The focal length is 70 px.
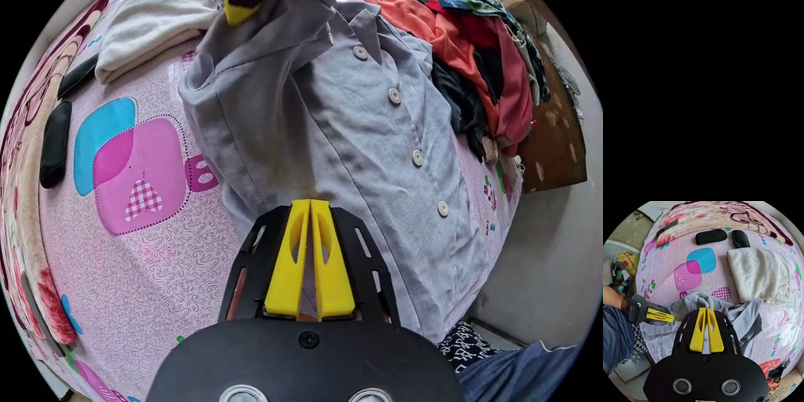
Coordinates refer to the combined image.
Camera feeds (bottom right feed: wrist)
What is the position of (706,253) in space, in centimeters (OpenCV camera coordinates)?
(1.3, -22.3, 27.8)

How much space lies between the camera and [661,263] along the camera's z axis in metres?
0.325

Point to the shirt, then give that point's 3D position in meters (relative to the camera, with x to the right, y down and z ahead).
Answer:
(744, 315), at (0.133, 0.044, 0.194)

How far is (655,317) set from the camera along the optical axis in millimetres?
234

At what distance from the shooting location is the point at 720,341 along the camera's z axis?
61 millimetres

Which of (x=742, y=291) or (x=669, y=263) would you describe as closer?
(x=742, y=291)

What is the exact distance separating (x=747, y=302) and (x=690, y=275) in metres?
0.262

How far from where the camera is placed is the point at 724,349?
54 mm

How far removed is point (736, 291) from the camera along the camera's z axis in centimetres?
26.5

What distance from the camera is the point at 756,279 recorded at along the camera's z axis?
217mm

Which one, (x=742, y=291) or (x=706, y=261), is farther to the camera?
(x=706, y=261)

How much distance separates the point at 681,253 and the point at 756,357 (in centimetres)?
73.2

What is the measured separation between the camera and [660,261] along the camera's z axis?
0.327m

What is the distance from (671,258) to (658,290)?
182 mm

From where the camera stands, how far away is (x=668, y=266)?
314mm

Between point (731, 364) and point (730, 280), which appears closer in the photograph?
point (731, 364)

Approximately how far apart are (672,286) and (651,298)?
167 millimetres

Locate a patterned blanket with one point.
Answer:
[724,213]

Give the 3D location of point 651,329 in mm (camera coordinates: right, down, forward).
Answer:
(-327, 165, 329)
